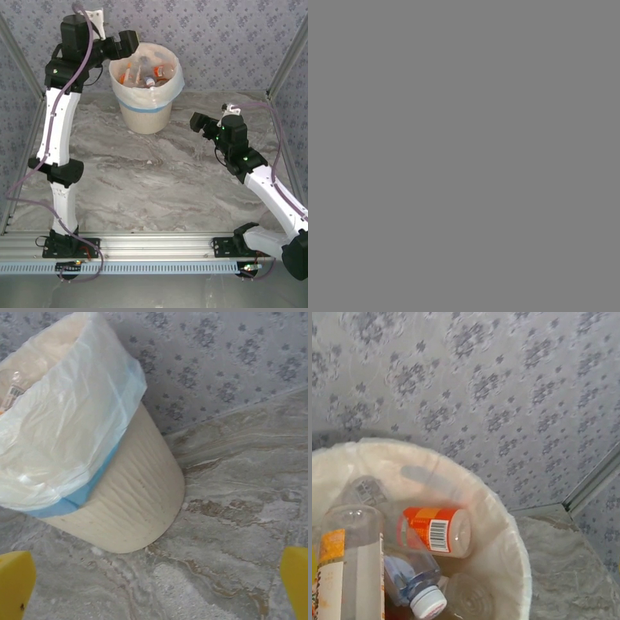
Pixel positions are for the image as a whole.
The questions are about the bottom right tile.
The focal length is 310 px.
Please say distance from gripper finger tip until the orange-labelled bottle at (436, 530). 28.6 cm away.
